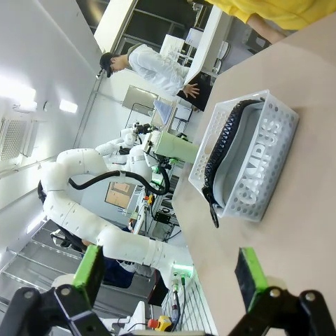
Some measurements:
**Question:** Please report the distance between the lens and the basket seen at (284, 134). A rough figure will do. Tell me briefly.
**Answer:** About 0.4 m.

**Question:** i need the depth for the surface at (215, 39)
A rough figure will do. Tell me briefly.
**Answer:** I'd say 1.5 m.

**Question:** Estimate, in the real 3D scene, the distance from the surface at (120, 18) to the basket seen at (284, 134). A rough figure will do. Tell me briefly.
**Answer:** It's about 5.4 m.

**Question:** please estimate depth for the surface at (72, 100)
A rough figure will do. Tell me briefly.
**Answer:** The camera is 4.2 m from the surface at (72, 100).

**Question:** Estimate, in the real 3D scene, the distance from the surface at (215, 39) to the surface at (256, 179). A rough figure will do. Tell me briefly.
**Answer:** I get 1.5 m.

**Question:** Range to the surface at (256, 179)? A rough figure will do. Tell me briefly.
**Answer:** The surface at (256, 179) sits about 0.4 m away.

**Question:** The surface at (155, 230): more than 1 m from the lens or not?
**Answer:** Yes

